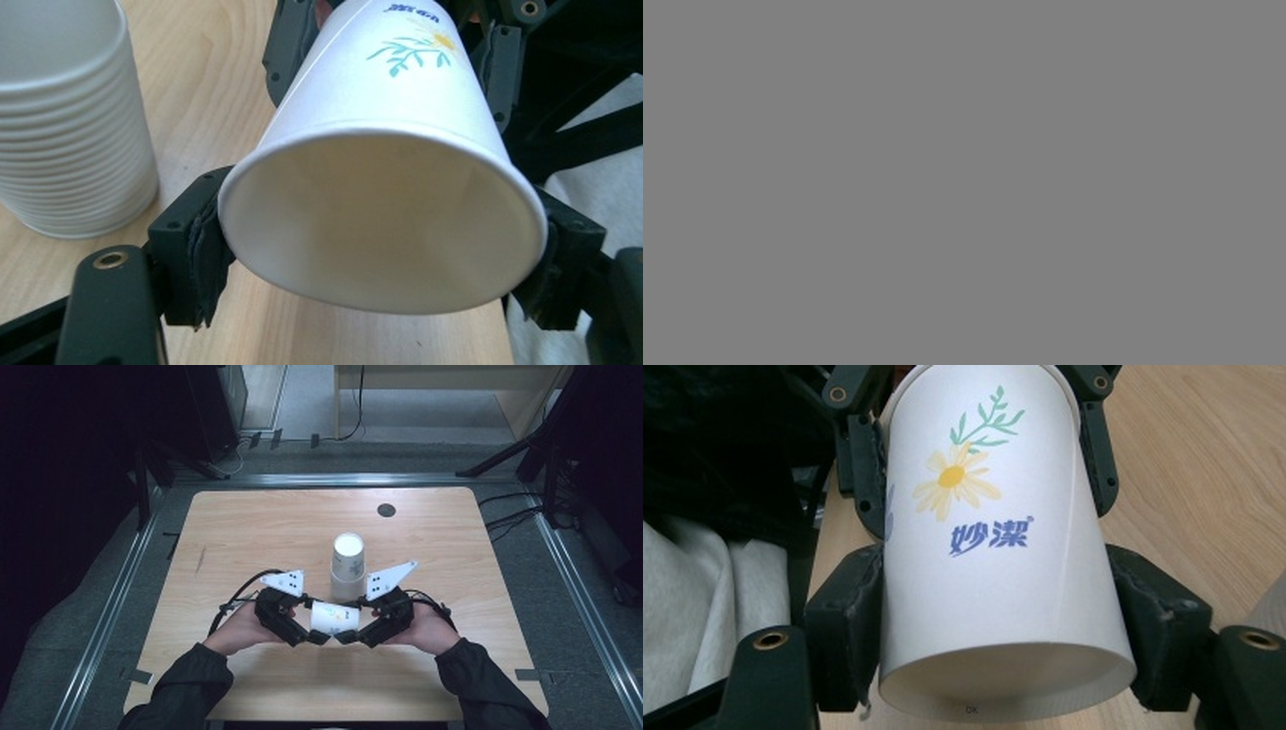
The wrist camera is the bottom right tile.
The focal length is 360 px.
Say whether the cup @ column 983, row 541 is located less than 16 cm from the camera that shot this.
yes
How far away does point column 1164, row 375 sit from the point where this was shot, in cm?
Approximately 34.0 cm.
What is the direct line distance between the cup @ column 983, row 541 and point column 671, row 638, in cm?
~26.9 cm
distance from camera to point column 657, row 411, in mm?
I'd estimate 261 mm.
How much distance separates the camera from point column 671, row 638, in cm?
The camera is 23.8 cm from point column 671, row 638.
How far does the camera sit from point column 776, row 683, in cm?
About 5.6 cm from the camera.
